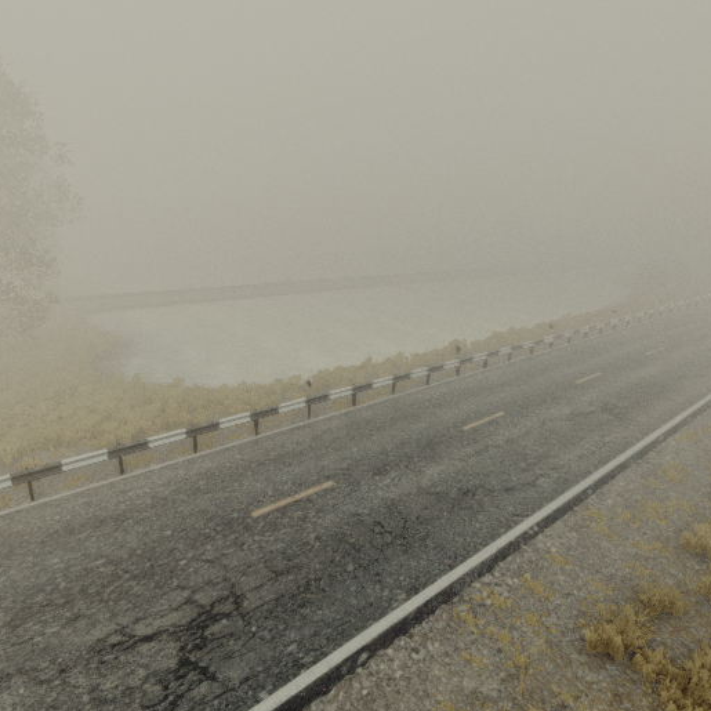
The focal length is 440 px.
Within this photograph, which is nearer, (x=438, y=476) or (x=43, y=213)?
(x=438, y=476)

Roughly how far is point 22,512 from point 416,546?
8692mm

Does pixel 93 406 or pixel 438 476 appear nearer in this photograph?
pixel 438 476

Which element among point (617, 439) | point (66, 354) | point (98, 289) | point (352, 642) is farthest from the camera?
point (98, 289)

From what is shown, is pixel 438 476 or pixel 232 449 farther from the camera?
pixel 232 449

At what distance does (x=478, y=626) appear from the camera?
24.6 ft

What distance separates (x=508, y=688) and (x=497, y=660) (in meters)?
0.42

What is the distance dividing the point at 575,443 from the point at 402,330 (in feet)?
64.3

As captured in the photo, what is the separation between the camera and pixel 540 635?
24.2 feet

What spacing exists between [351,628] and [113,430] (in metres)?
10.2

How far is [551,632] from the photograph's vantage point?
24.5 ft

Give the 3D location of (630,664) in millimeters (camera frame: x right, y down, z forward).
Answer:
(4066, 4623, 7005)

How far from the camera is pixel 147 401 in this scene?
16.7 metres

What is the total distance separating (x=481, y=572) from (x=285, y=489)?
181 inches

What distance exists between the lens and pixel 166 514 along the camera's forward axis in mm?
9458

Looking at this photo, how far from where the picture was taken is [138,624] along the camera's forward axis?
22.2ft

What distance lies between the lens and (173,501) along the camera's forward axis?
992 centimetres

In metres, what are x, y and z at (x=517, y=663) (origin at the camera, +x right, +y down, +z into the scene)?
(2.37, 4.58, 6.84)

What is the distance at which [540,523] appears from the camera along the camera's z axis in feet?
32.8

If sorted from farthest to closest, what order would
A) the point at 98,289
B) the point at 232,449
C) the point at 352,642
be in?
the point at 98,289
the point at 232,449
the point at 352,642

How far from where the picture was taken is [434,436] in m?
13.6

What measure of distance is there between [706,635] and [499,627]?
3.27 m
